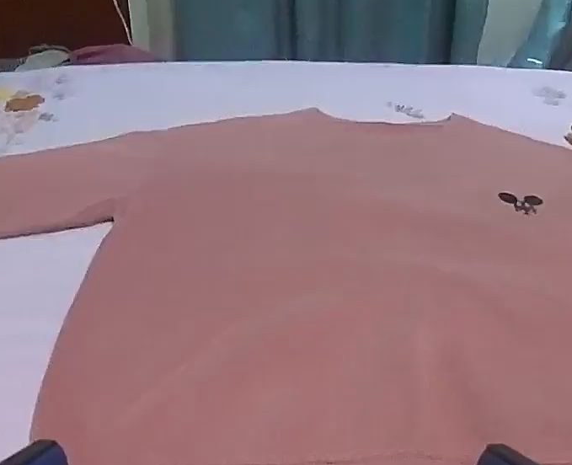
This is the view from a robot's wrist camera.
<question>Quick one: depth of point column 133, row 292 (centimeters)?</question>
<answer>About 44.8 centimeters.</answer>
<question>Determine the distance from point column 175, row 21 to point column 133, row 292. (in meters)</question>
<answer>About 1.417 meters.</answer>
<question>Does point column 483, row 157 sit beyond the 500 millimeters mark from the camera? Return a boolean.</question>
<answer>True</answer>
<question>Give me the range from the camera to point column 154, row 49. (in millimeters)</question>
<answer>About 1763 millimeters.</answer>
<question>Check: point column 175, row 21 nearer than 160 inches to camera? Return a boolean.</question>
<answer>True</answer>
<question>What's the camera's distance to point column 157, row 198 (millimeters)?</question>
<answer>About 566 millimeters.</answer>
